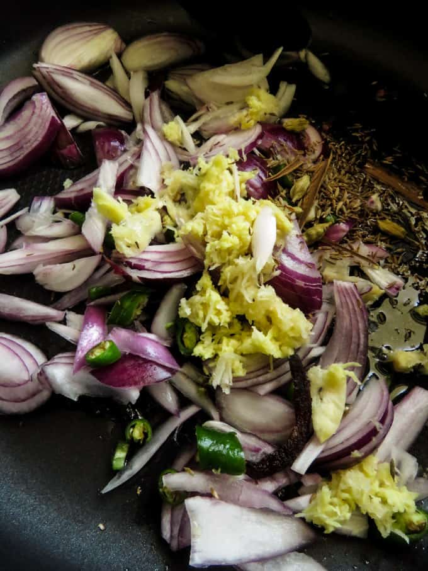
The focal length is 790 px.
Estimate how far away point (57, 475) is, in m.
0.278
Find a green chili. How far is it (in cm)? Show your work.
Location: (219, 451)
Opposite edges: (196, 433), (245, 470)
Size in pixels = √((245 - 196)² + (470 - 433)²) = 61 px
True size ≈ 2.0 cm
Distance = focal length · true size / size in pixels = 790 · 2.0 / 61 = 25.9 cm
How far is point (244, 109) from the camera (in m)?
0.329
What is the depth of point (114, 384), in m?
0.269
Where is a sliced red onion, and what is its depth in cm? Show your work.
Location: (241, 532)
Opposite edges: (192, 530), (315, 536)
Size in pixels = √((315 - 192)² + (536 - 530)²) = 123 px
True size ≈ 4.0 cm
Distance = focal length · true size / size in pixels = 790 · 4.0 / 123 = 25.7 cm
